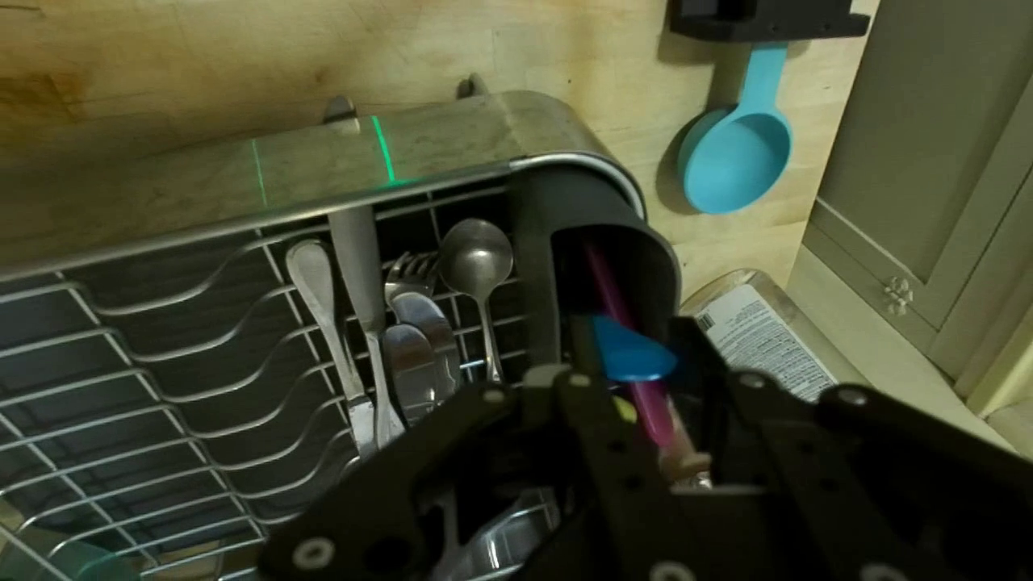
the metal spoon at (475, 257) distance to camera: 31.2 centimeters
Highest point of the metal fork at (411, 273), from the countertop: 5.9 centimeters
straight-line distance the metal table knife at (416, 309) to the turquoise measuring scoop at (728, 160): 21.8 centimeters
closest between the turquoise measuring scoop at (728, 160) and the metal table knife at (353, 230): the metal table knife
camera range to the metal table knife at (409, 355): 34.7 centimeters
